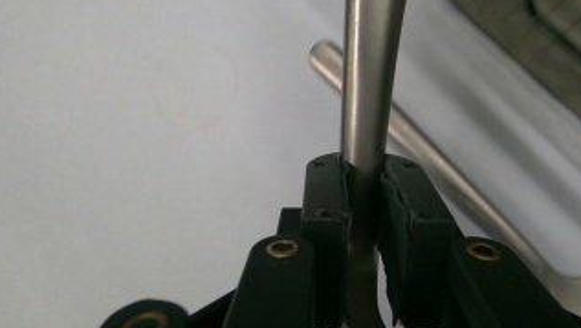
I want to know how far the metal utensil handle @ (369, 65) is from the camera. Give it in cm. 8.4 cm
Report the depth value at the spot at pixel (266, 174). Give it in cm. 16.3 cm
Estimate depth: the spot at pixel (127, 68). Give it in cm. 18.2 cm
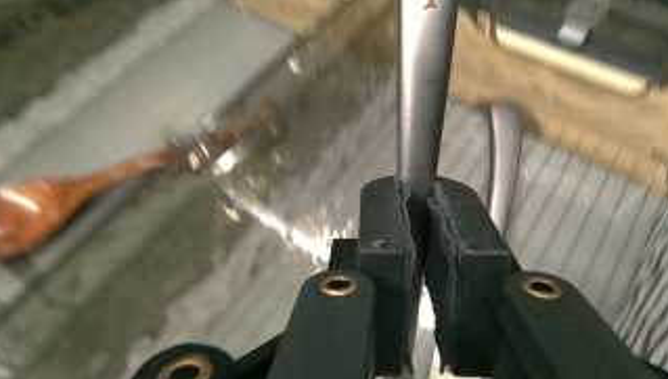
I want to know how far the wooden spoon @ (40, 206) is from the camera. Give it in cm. 24.1 cm
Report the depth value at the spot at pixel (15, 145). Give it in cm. 28.3 cm
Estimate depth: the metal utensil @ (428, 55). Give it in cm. 7.8 cm
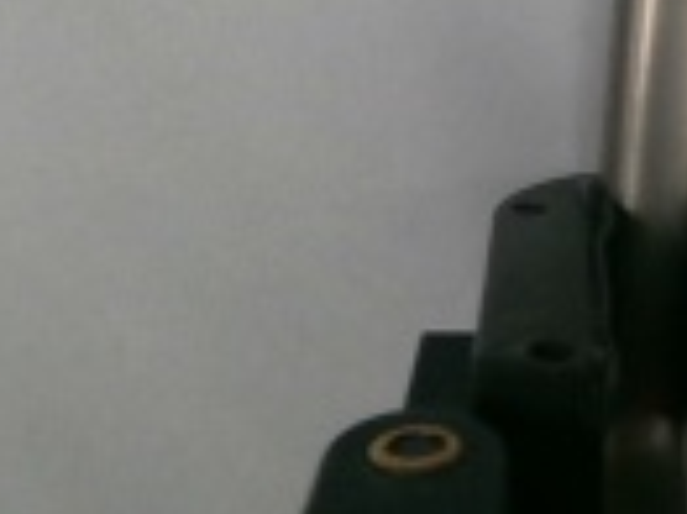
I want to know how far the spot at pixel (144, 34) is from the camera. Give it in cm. 9.9 cm
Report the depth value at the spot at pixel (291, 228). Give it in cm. 10.3 cm
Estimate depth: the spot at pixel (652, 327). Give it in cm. 8.6 cm
